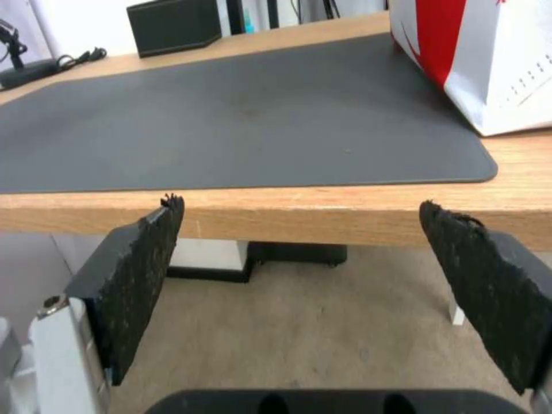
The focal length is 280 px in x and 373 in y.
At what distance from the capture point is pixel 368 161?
22.8 cm

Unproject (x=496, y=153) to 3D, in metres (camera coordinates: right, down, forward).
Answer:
(0.166, -0.030, 0.209)

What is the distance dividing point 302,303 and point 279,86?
85.3 centimetres

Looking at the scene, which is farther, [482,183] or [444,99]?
[444,99]

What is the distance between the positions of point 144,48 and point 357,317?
0.964m

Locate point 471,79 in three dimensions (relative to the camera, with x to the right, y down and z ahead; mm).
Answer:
(151, -74, 215)

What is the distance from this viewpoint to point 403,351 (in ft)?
3.096

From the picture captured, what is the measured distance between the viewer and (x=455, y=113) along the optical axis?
10.12 inches

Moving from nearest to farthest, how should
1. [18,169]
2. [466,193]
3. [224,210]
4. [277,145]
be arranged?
[466,193] → [224,210] → [277,145] → [18,169]

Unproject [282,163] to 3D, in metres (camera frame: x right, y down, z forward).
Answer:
(0.005, -0.029, 0.249)

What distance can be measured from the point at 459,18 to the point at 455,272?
185mm

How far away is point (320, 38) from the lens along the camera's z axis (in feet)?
1.880

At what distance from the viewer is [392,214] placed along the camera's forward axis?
19.1 cm

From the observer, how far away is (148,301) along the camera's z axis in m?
0.096

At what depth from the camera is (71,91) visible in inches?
23.55

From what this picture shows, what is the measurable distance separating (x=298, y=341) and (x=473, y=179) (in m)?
0.921

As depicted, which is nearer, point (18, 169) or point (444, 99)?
point (444, 99)

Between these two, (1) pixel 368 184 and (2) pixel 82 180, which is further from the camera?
(2) pixel 82 180

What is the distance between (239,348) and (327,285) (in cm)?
40.3

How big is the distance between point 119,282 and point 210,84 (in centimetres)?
41.2

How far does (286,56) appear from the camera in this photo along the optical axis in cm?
50.3

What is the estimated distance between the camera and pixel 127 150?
32.7 cm

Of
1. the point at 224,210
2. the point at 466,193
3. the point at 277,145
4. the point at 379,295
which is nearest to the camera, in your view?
the point at 466,193
